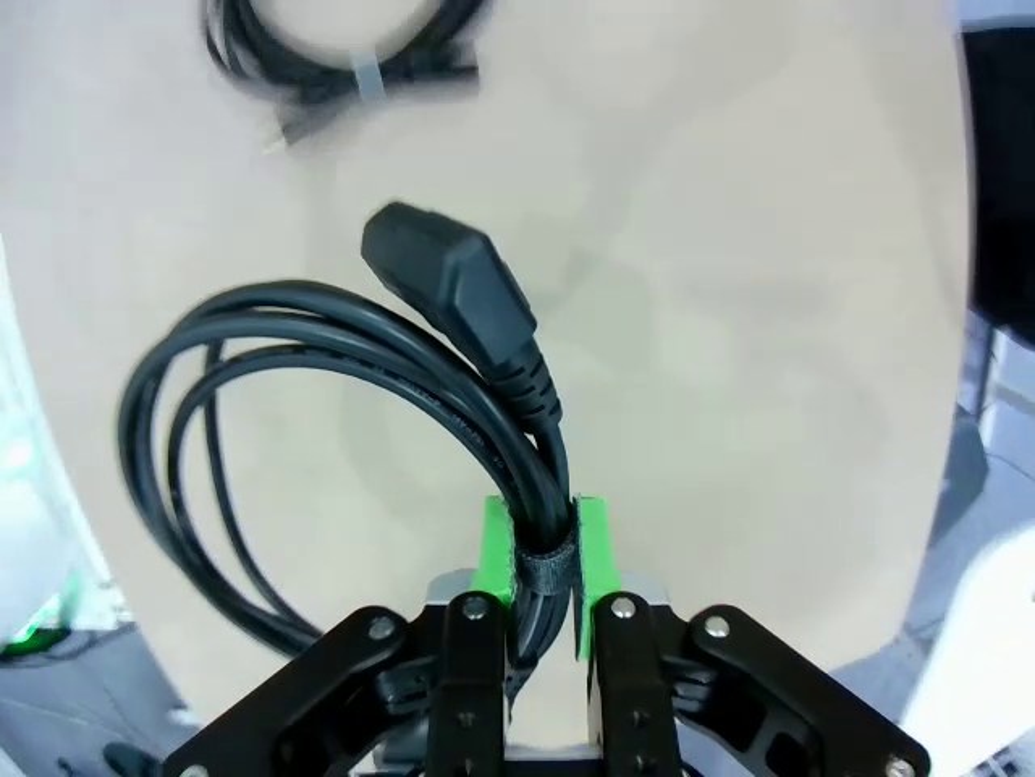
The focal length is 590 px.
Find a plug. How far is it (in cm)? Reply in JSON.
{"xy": [432, 259], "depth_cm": 9.8}
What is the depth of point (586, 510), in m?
0.14
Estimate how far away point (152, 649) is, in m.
0.34
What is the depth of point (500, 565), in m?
0.12
